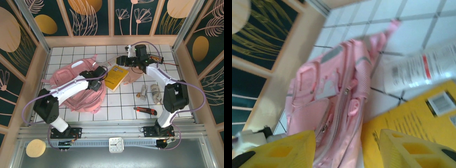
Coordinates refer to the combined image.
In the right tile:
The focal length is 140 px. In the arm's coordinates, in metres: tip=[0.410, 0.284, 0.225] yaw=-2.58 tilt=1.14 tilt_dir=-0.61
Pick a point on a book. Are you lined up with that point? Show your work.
Book: at (407, 119)
Where the gripper would land if lowered straight down: (429, 152)
Gap right in the picture ≈ -0.016 m
Gap up in the picture ≈ 0.056 m
Picture right, in the arm's axes = (cos(yaw), sin(yaw)) = (cos(-2.58), sin(-2.58)) = (-0.846, -0.533)
Picture up, in the arm's axes = (-sin(yaw), cos(yaw)) = (0.533, -0.846)
Move = gap right × picture right + gap up × picture up = -0.016 × (-0.846, -0.533) + 0.056 × (0.533, -0.846) = (0.043, -0.039) m
New position = tip + move = (0.410, 0.284) + (0.043, -0.039) = (0.453, 0.245) m
Length of the move = √(0.043² + (-0.039)²) = 0.058 m
Lined up (within 0.02 m)? 0.058 ≥ 0.02, so no
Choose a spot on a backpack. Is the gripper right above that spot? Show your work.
Backpack: at (333, 105)
Where the gripper would land if lowered straight down: (429, 152)
Gap right in the picture ≈ -0.168 m
Gap up in the picture ≈ 0.116 m
Picture right, in the arm's axes = (cos(yaw), sin(yaw)) = (cos(-2.58), sin(-2.58)) = (-0.846, -0.533)
Picture up, in the arm's axes = (-sin(yaw), cos(yaw)) = (0.533, -0.846)
Move = gap right × picture right + gap up × picture up = -0.168 × (-0.846, -0.533) + 0.116 × (0.533, -0.846) = (0.204, -0.009) m
New position = tip + move = (0.410, 0.284) + (0.204, -0.009) = (0.614, 0.275) m
Length of the move = √(0.204² + (-0.009)²) = 0.204 m
Lined up (within 0.02 m)? 0.204 ≥ 0.02, so no
